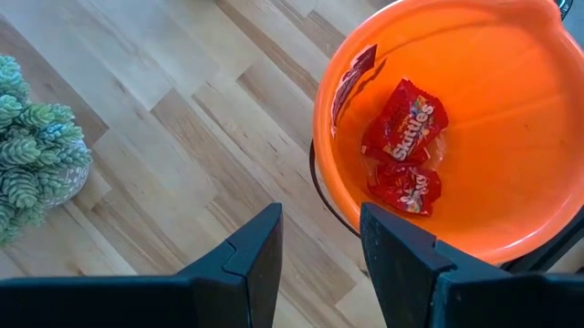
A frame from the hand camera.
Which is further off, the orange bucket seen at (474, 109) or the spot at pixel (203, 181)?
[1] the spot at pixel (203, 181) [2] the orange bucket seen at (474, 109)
1
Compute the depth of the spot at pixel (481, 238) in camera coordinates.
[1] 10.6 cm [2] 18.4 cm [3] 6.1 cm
2
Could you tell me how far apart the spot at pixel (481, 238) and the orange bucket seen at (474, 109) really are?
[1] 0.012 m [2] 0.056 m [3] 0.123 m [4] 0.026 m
3
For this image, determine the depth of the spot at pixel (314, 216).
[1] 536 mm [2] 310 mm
2
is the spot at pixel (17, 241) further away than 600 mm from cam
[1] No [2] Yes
1
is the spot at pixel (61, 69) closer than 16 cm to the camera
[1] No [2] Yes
1
